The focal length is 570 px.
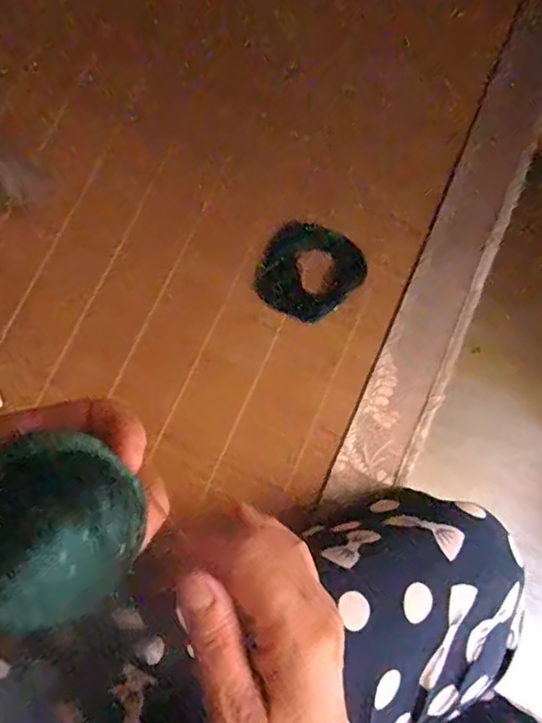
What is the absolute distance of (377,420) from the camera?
1.696 ft

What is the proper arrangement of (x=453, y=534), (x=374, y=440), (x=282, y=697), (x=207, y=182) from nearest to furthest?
1. (x=282, y=697)
2. (x=453, y=534)
3. (x=374, y=440)
4. (x=207, y=182)

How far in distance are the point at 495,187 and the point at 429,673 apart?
1.431 feet

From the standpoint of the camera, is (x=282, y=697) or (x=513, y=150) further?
(x=513, y=150)

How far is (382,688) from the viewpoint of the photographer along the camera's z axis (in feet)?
1.256

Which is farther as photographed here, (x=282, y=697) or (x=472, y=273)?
(x=472, y=273)

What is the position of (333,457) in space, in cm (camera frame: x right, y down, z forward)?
(5.6, 8.6, 50.9)

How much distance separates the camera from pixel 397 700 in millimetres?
391

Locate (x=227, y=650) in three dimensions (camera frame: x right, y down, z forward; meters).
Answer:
(-0.018, 0.118, 0.232)

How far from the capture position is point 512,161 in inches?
21.89

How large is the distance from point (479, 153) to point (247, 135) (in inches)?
9.07

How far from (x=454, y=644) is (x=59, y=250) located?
47.4 centimetres

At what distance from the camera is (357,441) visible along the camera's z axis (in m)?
0.512

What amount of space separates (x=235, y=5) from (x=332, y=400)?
34.3 centimetres

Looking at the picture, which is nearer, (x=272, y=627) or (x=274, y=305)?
(x=272, y=627)

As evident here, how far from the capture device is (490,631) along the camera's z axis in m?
0.412

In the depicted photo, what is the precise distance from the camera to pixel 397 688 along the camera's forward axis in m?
0.389

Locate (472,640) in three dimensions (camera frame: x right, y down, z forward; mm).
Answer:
(144, 199, 406)

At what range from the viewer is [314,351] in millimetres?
534

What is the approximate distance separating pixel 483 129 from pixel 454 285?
0.521 ft

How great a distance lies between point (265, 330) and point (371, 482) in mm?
167

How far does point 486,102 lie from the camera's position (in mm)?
549

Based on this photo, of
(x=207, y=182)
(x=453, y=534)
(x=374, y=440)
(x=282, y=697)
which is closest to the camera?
(x=282, y=697)
